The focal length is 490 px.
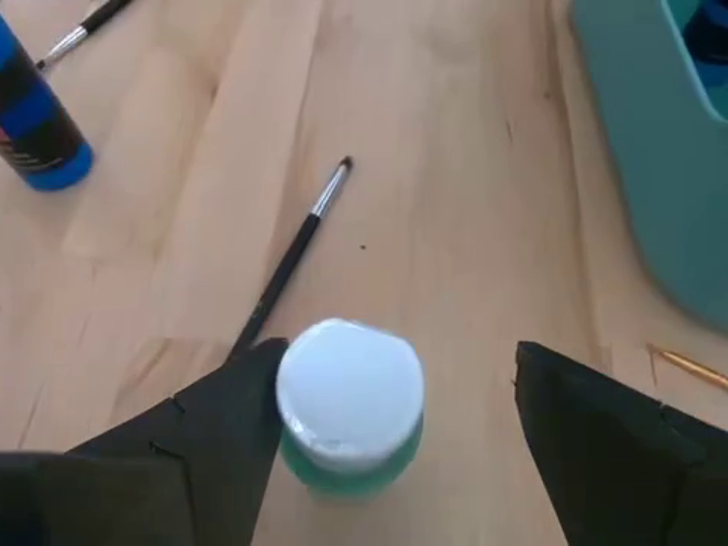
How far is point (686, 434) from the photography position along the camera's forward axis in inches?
2.53

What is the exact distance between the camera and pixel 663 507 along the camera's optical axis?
6.1 cm

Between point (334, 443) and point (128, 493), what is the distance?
4.2 cm

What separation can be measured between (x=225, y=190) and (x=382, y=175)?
0.075 metres

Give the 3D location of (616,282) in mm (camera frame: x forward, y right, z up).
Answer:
(210, 108, -4)

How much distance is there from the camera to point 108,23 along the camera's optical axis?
0.286 metres

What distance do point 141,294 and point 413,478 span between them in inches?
5.17

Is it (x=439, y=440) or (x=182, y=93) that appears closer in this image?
(x=439, y=440)

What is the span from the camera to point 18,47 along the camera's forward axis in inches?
7.28

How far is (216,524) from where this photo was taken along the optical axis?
0.068 meters

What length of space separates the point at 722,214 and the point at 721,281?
2.7 cm

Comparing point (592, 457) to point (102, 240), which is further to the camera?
point (102, 240)

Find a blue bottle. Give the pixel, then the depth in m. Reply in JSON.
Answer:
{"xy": [12, 105], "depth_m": 0.189}

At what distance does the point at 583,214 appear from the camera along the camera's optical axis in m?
0.226

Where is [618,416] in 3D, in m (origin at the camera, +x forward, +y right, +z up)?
(0.070, 0.036, -0.020)

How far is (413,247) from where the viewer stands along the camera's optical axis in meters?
0.217

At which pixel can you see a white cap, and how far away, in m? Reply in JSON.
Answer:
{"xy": [348, 398], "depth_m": 0.088}

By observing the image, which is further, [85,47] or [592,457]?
[85,47]

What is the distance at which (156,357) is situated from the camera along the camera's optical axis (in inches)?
7.57
